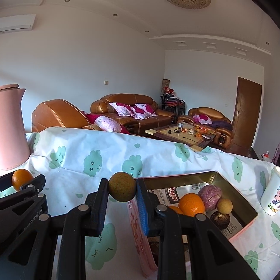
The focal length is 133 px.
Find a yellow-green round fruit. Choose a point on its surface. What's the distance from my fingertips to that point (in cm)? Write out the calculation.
Where the fingertips would meet: at (121, 184), depth ≈ 12.9 cm
Yellow-green round fruit: at (122, 186), depth ≈ 10.7 cm
Forward = object depth − fingertip depth = 10.7 − 12.9 = -2.2 cm
Right of the fingertips ≈ 0.0 cm
Down from the fingertips ≈ -0.5 cm
Straight-line distance = √(forward² + right² + down²) = √((-2.2)² + 0.0² + (-0.5)²) = 2.3 cm
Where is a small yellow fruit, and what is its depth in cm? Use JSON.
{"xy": [225, 206], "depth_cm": 14.3}
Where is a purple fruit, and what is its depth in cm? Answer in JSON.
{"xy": [210, 197], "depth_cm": 16.8}
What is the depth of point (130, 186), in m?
0.11
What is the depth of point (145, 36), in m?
2.81
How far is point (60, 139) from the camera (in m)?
0.32
